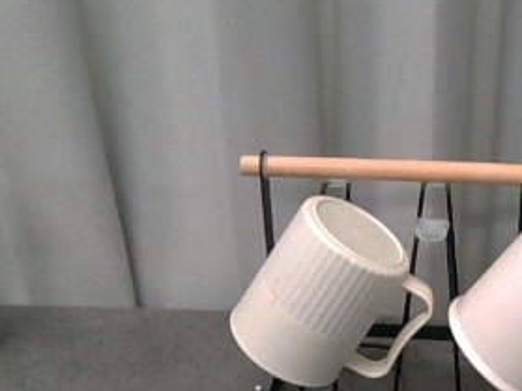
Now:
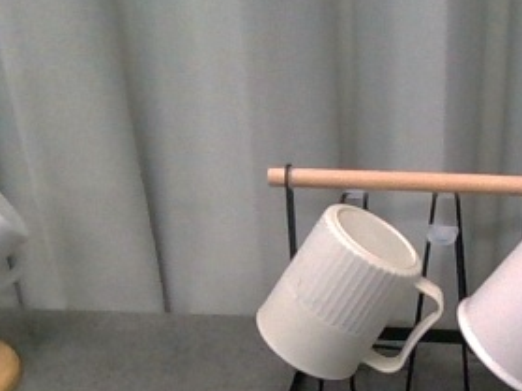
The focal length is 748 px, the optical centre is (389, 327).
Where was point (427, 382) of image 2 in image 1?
[416, 383]
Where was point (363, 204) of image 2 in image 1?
[346, 194]
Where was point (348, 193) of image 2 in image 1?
[330, 182]
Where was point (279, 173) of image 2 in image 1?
[253, 161]
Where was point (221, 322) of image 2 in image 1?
[196, 319]
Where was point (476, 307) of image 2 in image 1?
[468, 309]
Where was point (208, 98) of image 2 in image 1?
[177, 77]
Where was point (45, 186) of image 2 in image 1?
[2, 173]
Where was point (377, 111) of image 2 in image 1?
[360, 91]
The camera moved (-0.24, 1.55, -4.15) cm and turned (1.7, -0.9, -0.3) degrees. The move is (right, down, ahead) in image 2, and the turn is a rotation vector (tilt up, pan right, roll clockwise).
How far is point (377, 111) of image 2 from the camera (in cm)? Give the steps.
Match in image 1: (360, 91)
Lens distortion: small
Corrected for the turn = (360, 91) rotated by (-1.7, 0.9, 0.3) degrees = (373, 115)
Shift in x = 373 - 377 = -4 px, too small to triangulate
Estimated depth ≈ 62.6 cm
